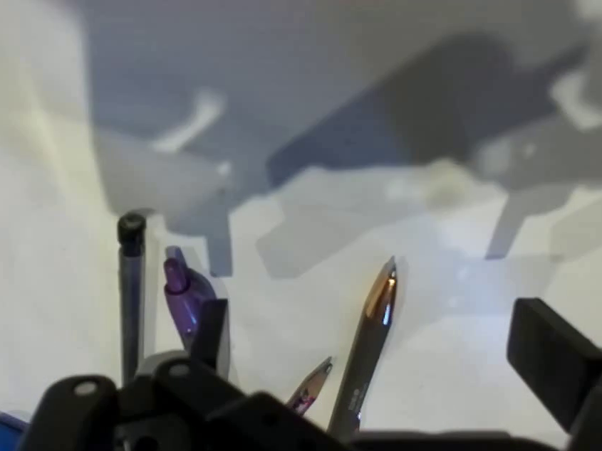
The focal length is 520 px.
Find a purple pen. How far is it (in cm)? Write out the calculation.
Pixel: (187, 290)
Edges: (168, 308), (213, 290)
Span in the image = sqrt((213 - 168)^2 + (308 - 290)^2) = 48 px
True span ≈ 1.6 cm
Distance = focal length * true span / span in the image = 520 * 1.6 / 48 = 17.3 cm
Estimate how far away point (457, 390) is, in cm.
23.4
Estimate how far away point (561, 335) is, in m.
0.133
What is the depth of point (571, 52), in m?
0.134
